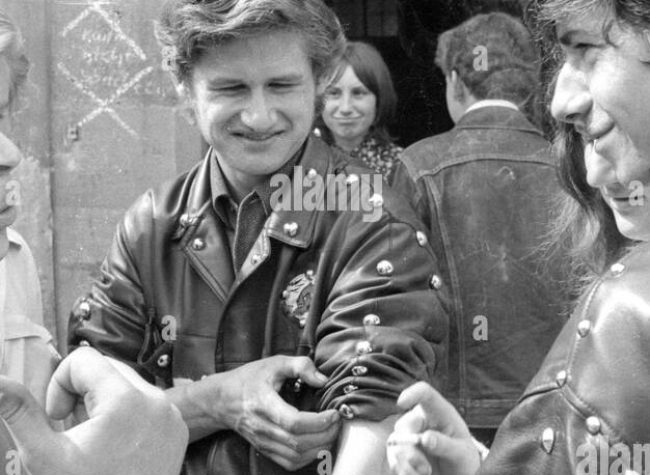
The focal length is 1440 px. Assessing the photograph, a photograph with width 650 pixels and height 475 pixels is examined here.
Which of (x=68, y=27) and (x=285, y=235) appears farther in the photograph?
(x=68, y=27)

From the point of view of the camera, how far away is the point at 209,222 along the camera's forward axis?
246 cm

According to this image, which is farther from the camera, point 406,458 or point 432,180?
point 432,180

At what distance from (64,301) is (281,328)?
9.47ft

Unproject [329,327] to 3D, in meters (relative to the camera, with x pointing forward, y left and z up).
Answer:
(2.31, -0.01, -0.14)

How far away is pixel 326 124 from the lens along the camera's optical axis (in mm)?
4873

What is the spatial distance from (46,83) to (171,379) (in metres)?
2.90

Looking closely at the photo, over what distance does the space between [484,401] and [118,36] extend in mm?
1958

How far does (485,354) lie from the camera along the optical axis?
13.5 feet

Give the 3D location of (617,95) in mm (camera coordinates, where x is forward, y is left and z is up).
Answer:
(1598, -325, 157)

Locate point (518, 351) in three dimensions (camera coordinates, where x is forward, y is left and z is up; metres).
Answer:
(4.11, -0.55, -0.33)

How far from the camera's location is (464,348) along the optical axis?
4139 millimetres

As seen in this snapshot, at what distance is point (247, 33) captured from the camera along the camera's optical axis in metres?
2.46

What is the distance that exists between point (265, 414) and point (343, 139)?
2638 millimetres

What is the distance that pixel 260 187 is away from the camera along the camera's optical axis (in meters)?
2.46

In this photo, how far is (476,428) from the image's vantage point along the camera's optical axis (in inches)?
166

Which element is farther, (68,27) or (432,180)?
(68,27)

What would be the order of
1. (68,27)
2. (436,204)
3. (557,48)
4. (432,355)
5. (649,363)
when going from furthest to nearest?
1. (68,27)
2. (436,204)
3. (432,355)
4. (557,48)
5. (649,363)

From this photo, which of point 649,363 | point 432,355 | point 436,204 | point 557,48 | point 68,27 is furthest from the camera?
point 68,27

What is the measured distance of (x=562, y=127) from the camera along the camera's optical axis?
6.27ft

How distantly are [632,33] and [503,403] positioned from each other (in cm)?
264

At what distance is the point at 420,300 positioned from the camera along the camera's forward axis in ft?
7.65

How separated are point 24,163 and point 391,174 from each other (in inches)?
57.2
